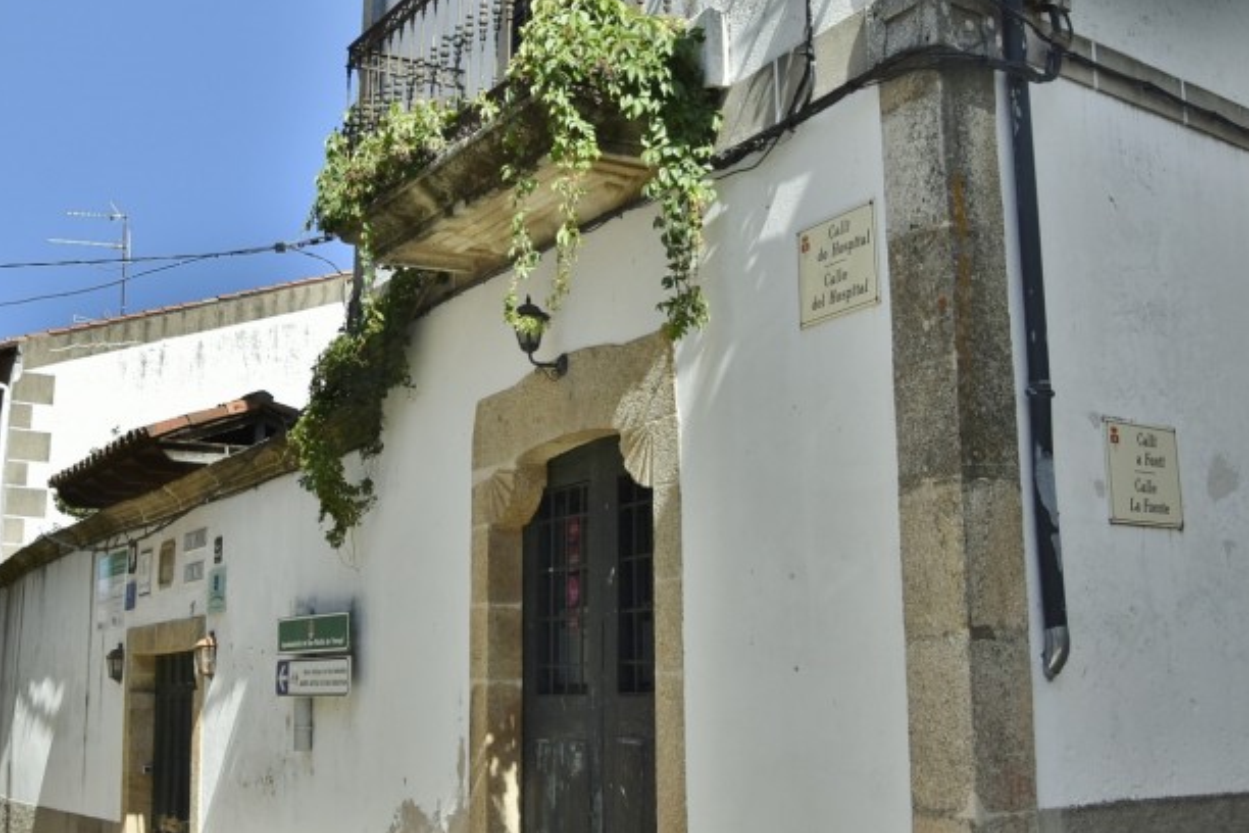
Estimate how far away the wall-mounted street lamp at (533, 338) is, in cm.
705.1
